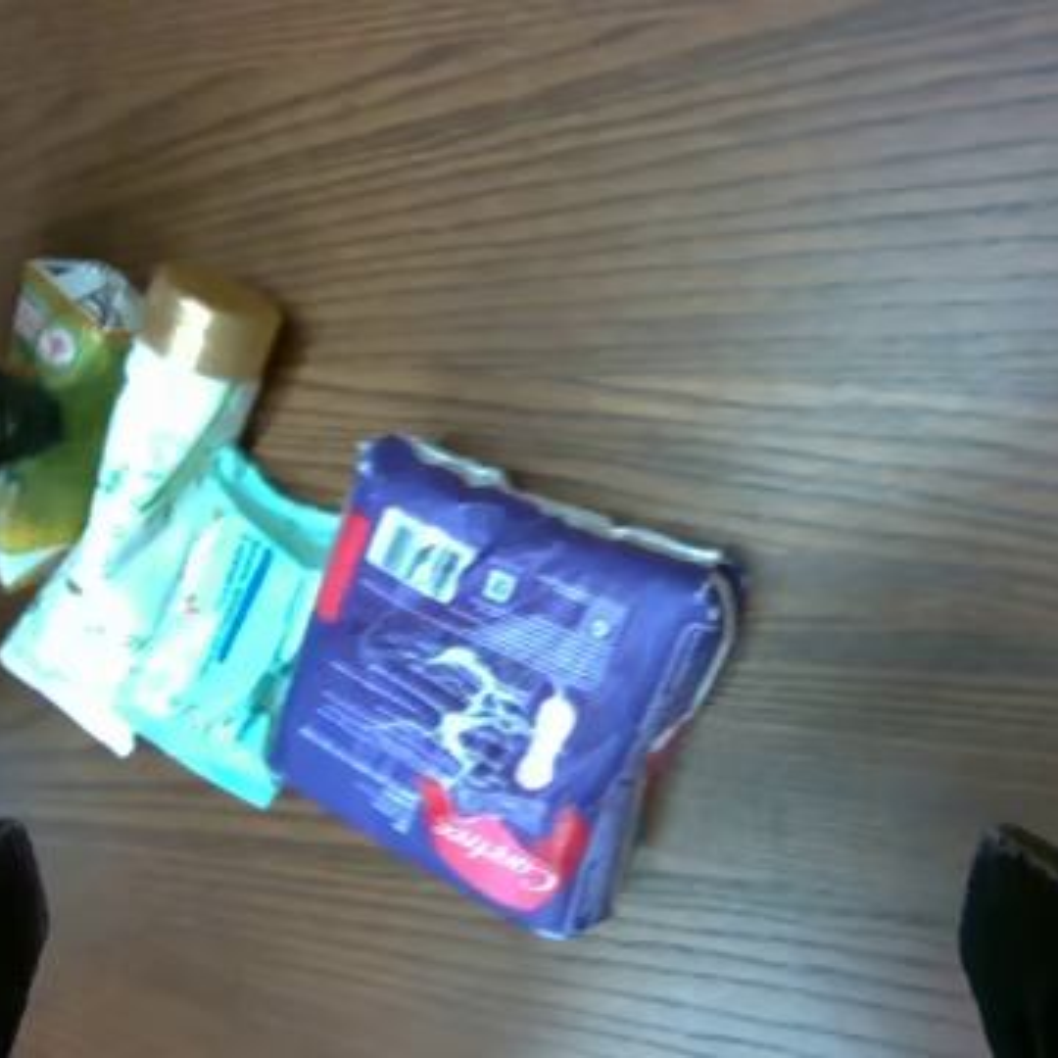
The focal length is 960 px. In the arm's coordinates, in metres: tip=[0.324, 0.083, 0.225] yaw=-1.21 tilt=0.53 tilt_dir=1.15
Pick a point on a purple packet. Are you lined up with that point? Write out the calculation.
Purple packet: pixel (521, 627)
Spot straight below the gripper: (776, 588)
Offset right in the picture ≈ -0.066 m
Offset up in the picture ≈ -0.008 m
Picture right, in the arm's axes = (cos(yaw), sin(yaw)) = (cos(-1.21), sin(-1.21)) = (0.353, -0.936)
Picture up, in the arm's axes = (-sin(yaw), cos(yaw)) = (0.936, 0.353)
Move = offset right × picture right + offset up × picture up = -0.066 × (0.353, -0.936) + (-0.008) × (0.936, 0.353) = (-0.031, 0.059) m
New position = tip + move = (0.324, 0.083) + (-0.031, 0.059) = (0.293, 0.142) m
Distance to move = √((-0.031)² + 0.059²) = 0.067 m
Lined up (within 0.02 m)? 0.067 ≥ 0.02, so no
